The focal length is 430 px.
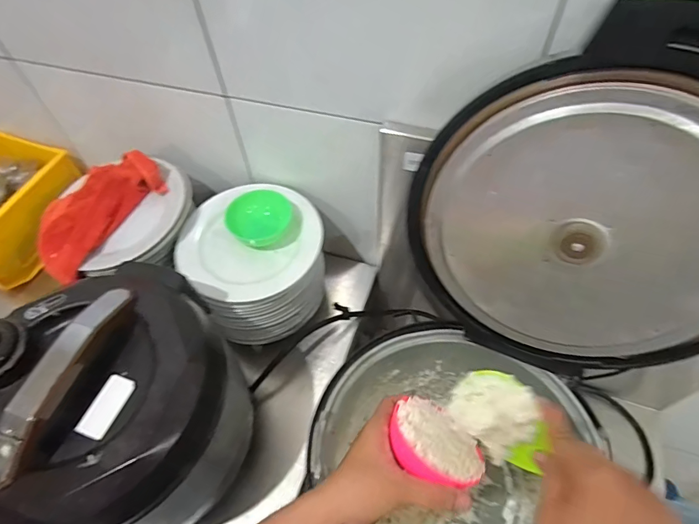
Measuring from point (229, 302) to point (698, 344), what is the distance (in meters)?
0.57

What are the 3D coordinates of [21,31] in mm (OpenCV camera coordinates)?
(-530, -372, 689)

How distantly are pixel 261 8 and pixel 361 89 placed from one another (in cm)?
16.5

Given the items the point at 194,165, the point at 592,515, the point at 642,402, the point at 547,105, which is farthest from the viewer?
the point at 642,402

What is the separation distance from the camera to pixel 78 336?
1.468 feet

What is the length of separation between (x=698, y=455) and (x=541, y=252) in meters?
1.09

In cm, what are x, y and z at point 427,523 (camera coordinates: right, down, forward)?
(12.4, 41.6, 68.7)

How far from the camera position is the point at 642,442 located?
2.770 feet

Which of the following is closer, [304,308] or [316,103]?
[316,103]

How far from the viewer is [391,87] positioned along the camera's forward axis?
61.5cm

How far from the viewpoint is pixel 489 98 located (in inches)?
16.46

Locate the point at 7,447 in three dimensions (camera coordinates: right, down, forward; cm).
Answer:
(-31.0, 16.8, 38.8)

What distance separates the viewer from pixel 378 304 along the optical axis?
0.87 meters

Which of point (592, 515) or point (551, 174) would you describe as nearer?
point (592, 515)

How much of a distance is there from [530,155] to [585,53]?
0.10m

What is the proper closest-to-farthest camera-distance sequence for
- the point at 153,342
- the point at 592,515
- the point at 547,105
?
the point at 592,515, the point at 547,105, the point at 153,342

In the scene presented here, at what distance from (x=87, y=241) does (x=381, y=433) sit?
1.716 feet

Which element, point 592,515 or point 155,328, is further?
point 155,328

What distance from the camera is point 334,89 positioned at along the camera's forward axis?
0.59 metres

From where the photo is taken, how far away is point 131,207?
69.1 cm

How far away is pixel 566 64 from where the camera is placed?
0.38 metres

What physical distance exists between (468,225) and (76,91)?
0.73 metres

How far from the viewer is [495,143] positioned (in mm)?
442
